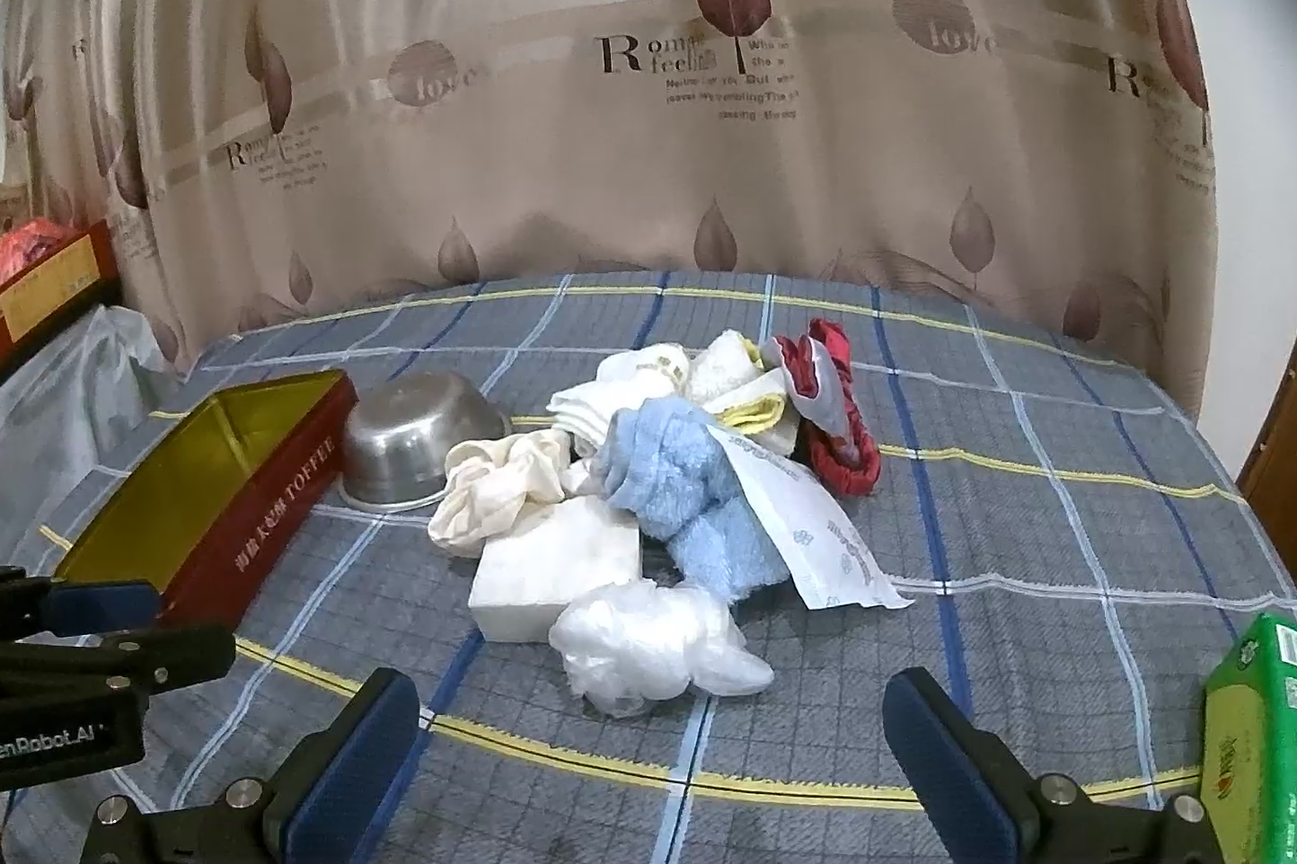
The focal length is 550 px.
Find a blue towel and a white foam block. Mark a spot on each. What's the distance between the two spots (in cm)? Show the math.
Blue towel: pixel (683, 478), depth ≈ 23.1 cm
White foam block: pixel (557, 568), depth ≈ 22.7 cm
Offset across the image ≈ 6.4 cm
Depth offset = 23.1 − 22.7 = 0.4 cm
Straight-line distance = √(offset across the image² + depth offset²) = √(6.4² + 0.4²) = 6.4 cm
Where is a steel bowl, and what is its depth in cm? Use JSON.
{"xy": [418, 442], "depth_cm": 30.6}
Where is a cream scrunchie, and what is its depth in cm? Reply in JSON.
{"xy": [503, 487], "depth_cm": 24.3}
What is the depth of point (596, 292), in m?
0.519
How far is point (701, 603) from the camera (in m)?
0.194
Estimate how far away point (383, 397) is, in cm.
33.2
